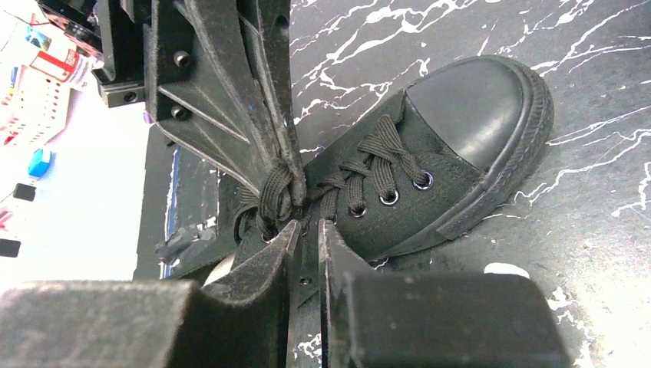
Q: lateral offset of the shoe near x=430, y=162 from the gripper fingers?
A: Estimate: 5.6 centimeters right.
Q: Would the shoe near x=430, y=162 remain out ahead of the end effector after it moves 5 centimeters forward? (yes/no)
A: No
